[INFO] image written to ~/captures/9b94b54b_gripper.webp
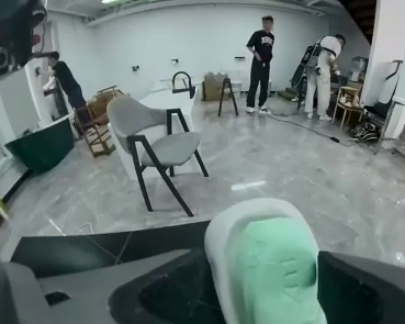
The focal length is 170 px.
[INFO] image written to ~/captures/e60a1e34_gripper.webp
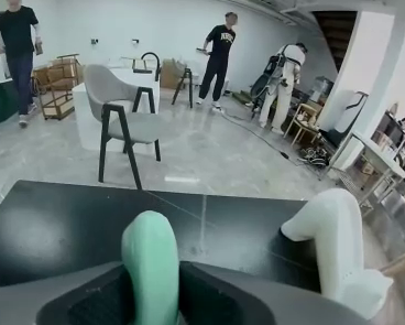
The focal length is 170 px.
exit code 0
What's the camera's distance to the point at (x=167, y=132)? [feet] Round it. 7
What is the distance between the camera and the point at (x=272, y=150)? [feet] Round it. 8
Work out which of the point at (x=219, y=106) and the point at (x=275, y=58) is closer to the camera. point at (x=275, y=58)
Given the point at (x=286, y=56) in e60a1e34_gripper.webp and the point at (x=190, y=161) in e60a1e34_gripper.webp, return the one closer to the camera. point at (x=190, y=161) in e60a1e34_gripper.webp
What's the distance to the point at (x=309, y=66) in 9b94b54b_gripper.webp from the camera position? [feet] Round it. 7
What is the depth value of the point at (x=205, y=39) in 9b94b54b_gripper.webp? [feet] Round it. 13
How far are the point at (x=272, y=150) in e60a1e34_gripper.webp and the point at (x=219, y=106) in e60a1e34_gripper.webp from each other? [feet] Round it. 5
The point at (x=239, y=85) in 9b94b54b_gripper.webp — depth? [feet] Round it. 13
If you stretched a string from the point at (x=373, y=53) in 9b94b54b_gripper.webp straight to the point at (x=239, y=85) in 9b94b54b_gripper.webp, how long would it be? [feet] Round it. 10
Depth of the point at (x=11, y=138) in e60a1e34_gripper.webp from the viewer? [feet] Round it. 4
